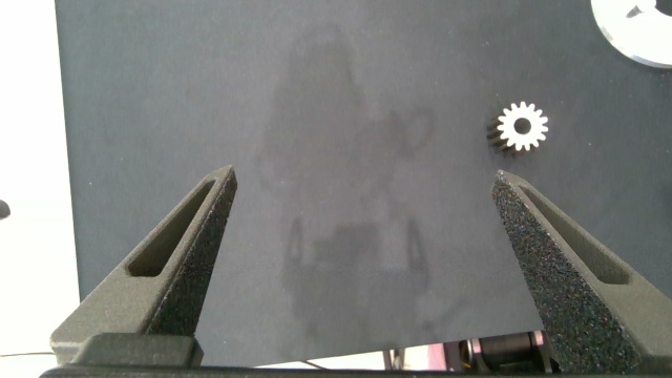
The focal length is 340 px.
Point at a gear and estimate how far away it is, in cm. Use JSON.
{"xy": [507, 135], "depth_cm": 28.9}
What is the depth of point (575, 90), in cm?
31.7
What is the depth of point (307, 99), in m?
0.33
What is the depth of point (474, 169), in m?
0.31
